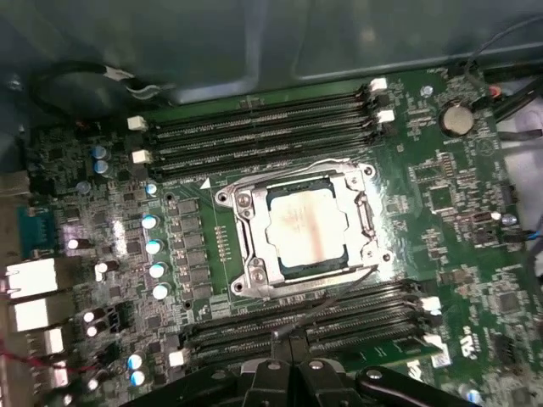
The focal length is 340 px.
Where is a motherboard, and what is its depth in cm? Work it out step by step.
Position in the image: (191, 228)
Edges: (21, 237), (502, 237)
Span in pixels = 502 - 21 = 481 px
True span: about 29.5 cm
Distance = focal length * true span / span in pixels = 340 * 29.5 / 481 = 20.9 cm
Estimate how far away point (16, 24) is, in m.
0.125
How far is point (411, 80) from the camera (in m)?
0.226
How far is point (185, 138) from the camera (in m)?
0.208
